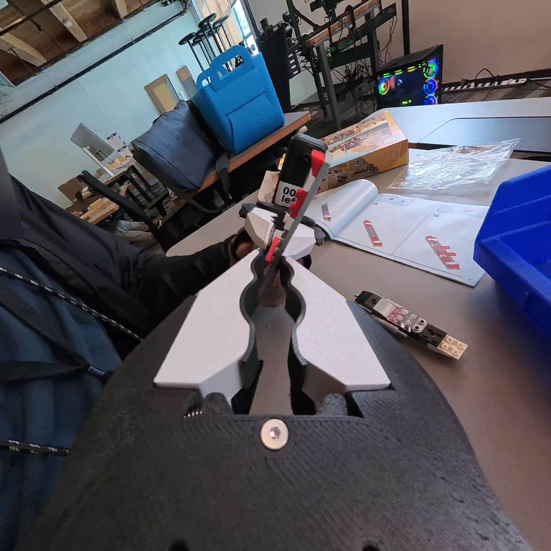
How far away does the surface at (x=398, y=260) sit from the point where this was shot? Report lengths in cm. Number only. 30.1
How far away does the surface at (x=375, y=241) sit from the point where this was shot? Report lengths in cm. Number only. 33.9
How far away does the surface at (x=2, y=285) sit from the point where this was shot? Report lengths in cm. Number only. 20.8
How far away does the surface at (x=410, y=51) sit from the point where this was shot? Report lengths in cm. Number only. 234.3
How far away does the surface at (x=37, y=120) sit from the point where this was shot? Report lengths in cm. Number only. 430.6
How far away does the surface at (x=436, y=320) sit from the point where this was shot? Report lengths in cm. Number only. 23.4
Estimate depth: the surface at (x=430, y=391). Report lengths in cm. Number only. 6.4
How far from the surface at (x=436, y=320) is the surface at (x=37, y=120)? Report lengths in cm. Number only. 680.5
